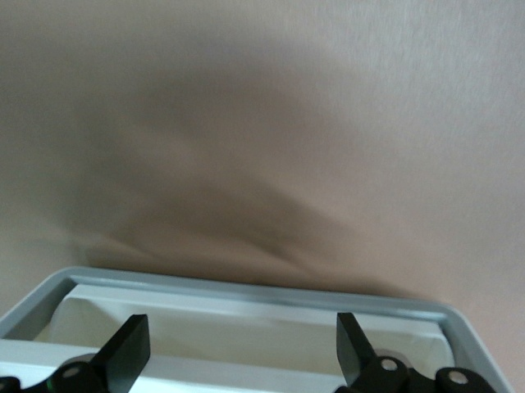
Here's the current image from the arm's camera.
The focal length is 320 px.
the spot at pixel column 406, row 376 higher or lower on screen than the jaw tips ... Lower.
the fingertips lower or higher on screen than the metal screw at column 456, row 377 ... Higher.
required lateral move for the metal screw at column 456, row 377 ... Right.
